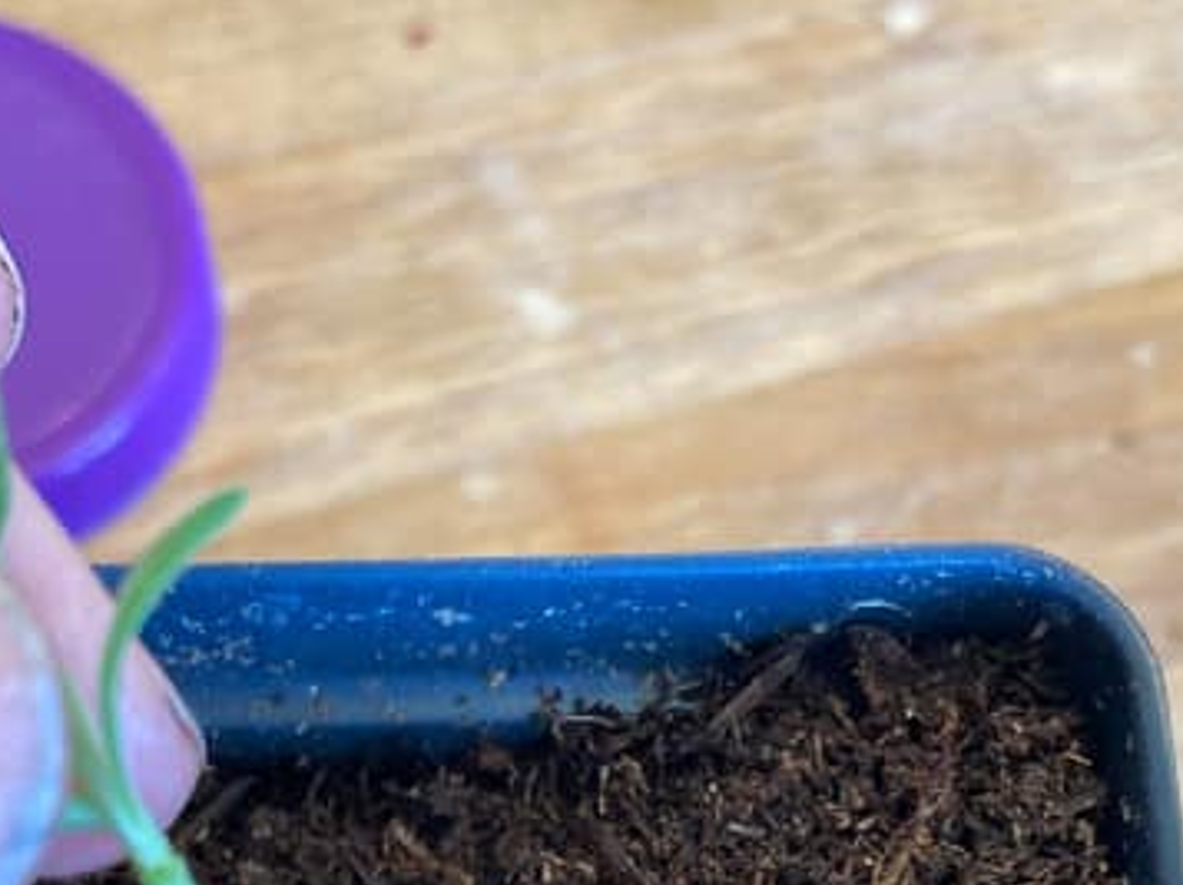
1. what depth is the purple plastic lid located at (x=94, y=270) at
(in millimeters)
267 mm.
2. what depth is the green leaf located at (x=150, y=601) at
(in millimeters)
162 mm.
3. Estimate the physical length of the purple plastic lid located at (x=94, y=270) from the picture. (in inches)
1.4 in.
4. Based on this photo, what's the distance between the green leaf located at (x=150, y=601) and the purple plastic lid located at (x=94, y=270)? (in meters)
0.112 m.
